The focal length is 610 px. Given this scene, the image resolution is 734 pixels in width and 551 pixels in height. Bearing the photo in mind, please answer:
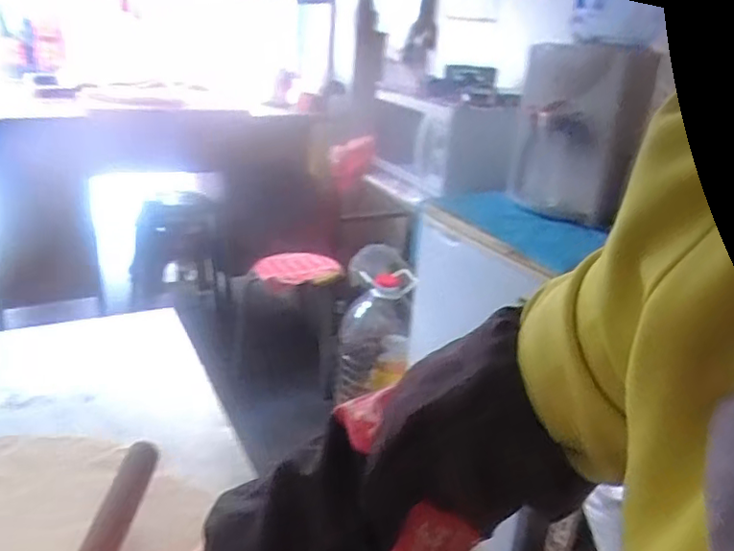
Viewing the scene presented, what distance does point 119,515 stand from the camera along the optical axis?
0.530 meters

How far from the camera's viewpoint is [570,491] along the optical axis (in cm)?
33.9

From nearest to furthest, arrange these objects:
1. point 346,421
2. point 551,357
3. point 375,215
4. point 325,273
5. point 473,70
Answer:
point 551,357, point 346,421, point 473,70, point 325,273, point 375,215

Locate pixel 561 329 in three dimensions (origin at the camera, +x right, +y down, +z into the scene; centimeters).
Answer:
(9.5, 2.6, 29.5)

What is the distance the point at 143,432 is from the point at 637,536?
0.564 metres

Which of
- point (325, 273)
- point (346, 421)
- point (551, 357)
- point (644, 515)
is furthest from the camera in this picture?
point (325, 273)

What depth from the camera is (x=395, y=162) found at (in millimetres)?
2002

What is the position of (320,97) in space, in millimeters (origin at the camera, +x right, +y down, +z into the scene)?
(-202, -780, 2663)

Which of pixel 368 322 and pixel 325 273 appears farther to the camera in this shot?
pixel 325 273

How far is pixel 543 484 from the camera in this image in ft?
1.127

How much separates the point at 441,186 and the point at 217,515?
157.8cm

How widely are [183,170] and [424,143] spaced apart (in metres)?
1.171

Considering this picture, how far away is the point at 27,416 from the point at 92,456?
115 millimetres

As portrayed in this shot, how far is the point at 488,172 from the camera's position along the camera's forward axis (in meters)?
1.807

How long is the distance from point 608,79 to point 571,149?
0.157 m

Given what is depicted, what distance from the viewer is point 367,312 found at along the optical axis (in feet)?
6.666

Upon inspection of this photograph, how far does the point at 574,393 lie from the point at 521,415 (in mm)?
48

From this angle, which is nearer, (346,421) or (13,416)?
(346,421)

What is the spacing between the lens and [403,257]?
2537 mm

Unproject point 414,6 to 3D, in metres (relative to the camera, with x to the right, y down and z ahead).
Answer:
(0.198, -1.133, 2.559)

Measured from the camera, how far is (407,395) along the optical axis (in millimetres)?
357

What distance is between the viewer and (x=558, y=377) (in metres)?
0.290

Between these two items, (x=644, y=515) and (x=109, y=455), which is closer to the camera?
(x=644, y=515)
